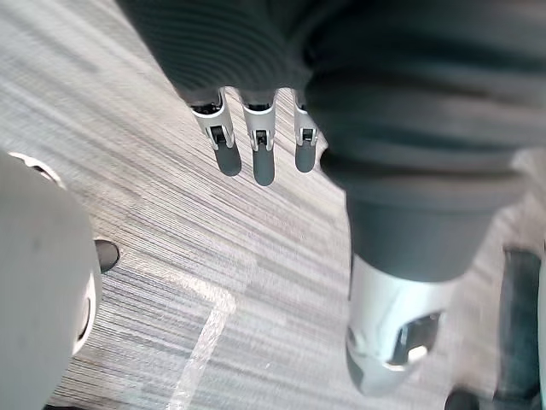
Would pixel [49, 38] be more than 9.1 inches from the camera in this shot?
Yes

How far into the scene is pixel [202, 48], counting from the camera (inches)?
2.5 inches

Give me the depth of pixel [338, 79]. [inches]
1.6 inches

